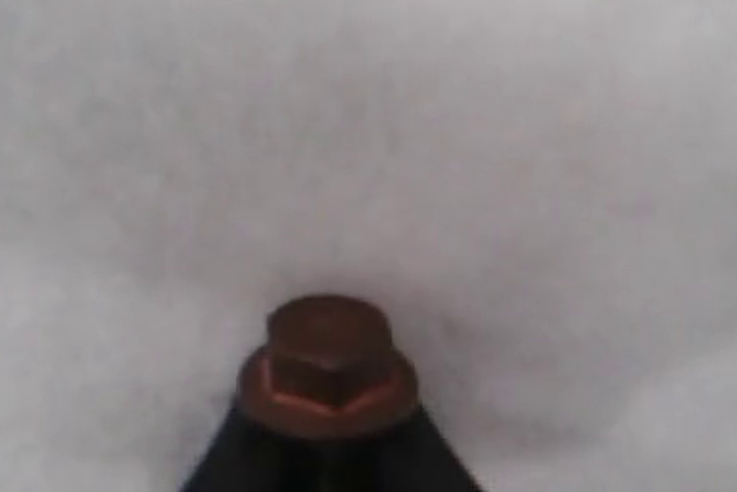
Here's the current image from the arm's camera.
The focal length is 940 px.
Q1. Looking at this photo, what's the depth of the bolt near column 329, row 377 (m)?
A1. That's 0.100 meters.

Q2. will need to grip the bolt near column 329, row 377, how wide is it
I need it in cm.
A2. Probably around 2.0 centimeters.

